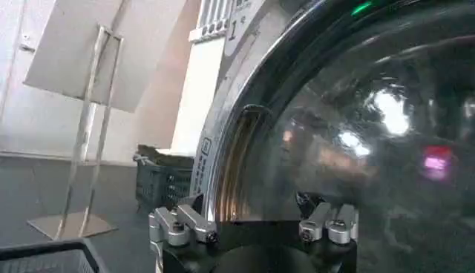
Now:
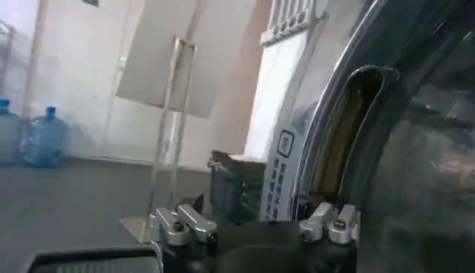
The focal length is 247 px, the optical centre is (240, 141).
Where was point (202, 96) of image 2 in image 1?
[128, 89]
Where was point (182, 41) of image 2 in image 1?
[106, 31]
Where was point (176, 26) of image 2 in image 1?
[99, 15]
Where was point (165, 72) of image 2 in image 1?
[87, 62]
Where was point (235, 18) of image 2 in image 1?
[164, 14]
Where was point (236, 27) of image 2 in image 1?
[165, 24]
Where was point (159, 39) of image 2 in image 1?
[79, 27]
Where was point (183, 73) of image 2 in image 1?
[107, 64]
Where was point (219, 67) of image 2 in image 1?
[146, 61]
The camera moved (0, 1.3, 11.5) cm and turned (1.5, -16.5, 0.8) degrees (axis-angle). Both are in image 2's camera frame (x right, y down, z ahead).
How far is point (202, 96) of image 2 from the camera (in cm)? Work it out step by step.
Same point in image 1: (128, 89)
Lens distortion: small
Corrected for the turn = (128, 89) rotated by (-1.5, 16.5, -0.8) degrees = (205, 101)
Shift in y = 101 - 96 = 5 px, too small to triangulate
Depth by eye ≈ 152.5 cm
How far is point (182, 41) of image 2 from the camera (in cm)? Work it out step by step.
Same point in image 1: (106, 31)
Lens distortion: small
Corrected for the turn = (106, 31) rotated by (-1.5, 16.5, -0.8) degrees = (187, 51)
Shift in y = 51 - 41 = 10 px
Pixels from centre = 51 - 141 = -90 px
Depth = (focal length × move down - pixels from centre × move ahead) / shift = (247 × 1.3 - (-90) × 11.5) / 10 = (321.1 - (-1035)) / 10 = 1356.1 / 10 = 135.6 cm
